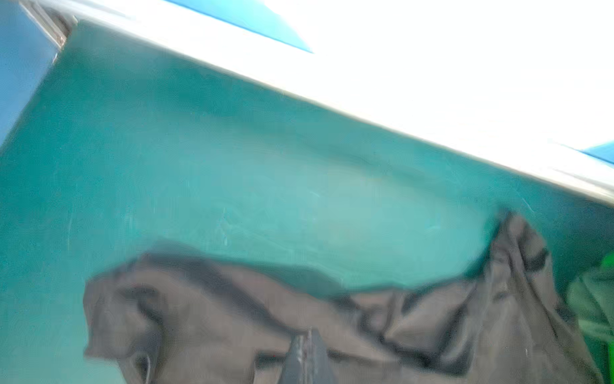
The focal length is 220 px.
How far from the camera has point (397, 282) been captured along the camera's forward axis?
0.300 metres

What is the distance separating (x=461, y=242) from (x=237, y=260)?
0.321m

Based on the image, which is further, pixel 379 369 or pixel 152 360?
pixel 379 369

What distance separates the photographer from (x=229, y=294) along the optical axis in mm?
260

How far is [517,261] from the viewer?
33.7cm

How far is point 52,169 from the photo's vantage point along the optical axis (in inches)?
10.51

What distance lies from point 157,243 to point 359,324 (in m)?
0.264

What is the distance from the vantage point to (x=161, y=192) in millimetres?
280

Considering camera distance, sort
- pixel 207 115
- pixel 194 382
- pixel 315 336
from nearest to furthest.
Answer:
pixel 315 336 → pixel 194 382 → pixel 207 115

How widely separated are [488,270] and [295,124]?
0.347 m

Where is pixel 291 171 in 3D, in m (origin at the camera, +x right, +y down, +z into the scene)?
(-0.022, -0.026, 0.316)

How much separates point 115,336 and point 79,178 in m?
0.180

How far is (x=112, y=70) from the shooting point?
312 mm

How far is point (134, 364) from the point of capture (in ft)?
0.750

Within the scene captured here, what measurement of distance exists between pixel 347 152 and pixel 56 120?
38.2 cm

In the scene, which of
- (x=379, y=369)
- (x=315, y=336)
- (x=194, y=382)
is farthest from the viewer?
(x=379, y=369)

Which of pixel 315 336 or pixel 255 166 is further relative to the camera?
pixel 255 166

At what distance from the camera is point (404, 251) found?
0.313 meters

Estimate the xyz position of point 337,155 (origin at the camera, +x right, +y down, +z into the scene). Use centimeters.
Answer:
(4.4, -5.0, 33.4)

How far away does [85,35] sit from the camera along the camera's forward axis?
32.0 centimetres

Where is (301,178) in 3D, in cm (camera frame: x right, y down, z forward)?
(-0.8, -1.6, 31.6)

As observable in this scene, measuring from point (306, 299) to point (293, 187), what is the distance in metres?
0.136

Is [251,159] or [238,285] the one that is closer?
[238,285]
